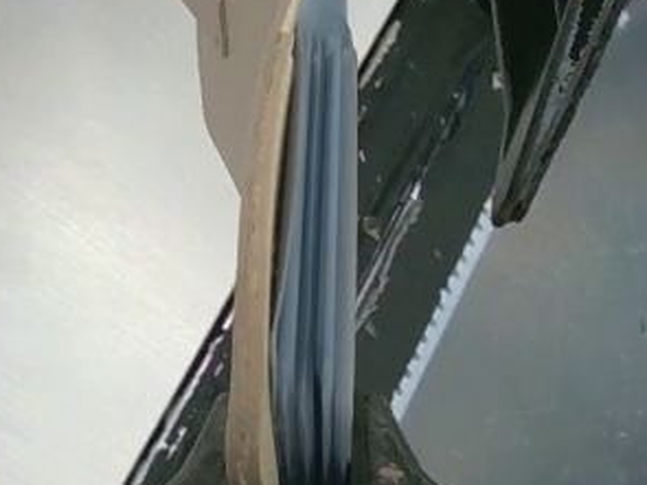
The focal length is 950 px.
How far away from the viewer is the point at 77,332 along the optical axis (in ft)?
1.310

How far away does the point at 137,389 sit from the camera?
418 millimetres

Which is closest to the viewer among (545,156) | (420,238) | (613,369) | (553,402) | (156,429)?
(545,156)

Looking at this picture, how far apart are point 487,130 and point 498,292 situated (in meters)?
0.096

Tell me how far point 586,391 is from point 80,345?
14.28 inches

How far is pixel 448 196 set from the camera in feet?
1.762

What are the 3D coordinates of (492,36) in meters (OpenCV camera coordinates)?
(0.098, -0.119, 0.558)

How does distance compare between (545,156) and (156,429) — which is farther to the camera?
(156,429)

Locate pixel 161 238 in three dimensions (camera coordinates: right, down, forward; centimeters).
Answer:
(-7.3, -0.2, 42.5)

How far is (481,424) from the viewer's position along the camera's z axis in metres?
0.560

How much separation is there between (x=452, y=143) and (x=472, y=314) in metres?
0.100

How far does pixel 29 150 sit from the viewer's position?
1.265 ft

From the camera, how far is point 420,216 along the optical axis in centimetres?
52.3

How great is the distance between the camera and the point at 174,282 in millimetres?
430

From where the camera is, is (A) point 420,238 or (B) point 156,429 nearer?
(B) point 156,429

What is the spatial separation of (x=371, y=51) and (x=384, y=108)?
0.030 m

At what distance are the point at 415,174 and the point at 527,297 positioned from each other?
4.79 inches

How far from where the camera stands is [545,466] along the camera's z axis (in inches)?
23.61

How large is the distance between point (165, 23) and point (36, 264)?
0.400 ft

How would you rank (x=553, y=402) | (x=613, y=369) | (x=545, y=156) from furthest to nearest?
(x=613, y=369) → (x=553, y=402) → (x=545, y=156)

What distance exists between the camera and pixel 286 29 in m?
0.130

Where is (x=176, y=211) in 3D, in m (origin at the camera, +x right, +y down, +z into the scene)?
(-0.066, -0.013, 0.429)

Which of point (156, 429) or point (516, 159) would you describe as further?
point (156, 429)
